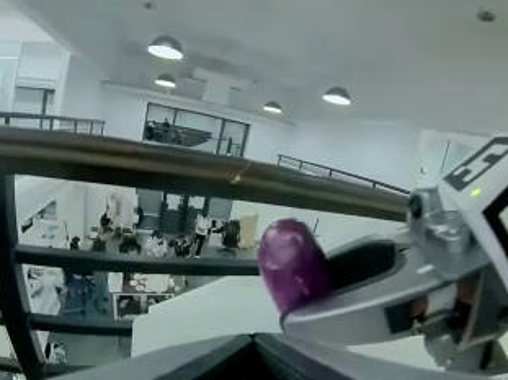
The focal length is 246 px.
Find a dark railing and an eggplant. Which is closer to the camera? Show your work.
Dark railing: at (139, 167), depth ≈ 38.4 cm
Eggplant: at (293, 264), depth ≈ 15.6 cm
Comparison: 15.6 < 38.4
Closer to the camera: eggplant
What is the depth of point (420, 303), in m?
0.12
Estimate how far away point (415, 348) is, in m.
0.41
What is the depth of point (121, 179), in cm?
38.8
